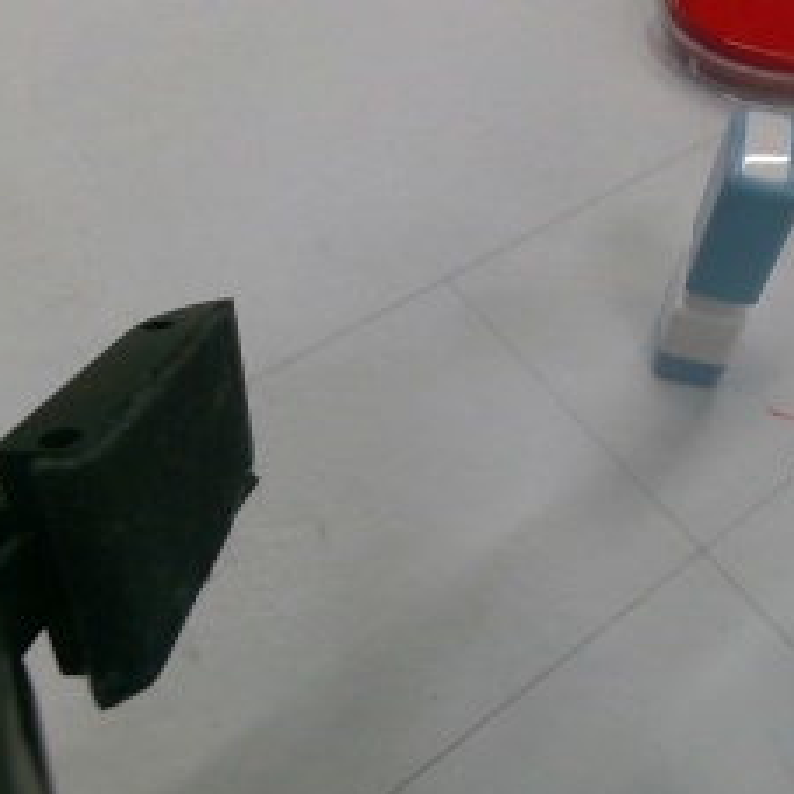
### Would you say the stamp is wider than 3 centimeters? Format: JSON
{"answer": false}

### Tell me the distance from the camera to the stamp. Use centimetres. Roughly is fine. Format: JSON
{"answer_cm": 14}

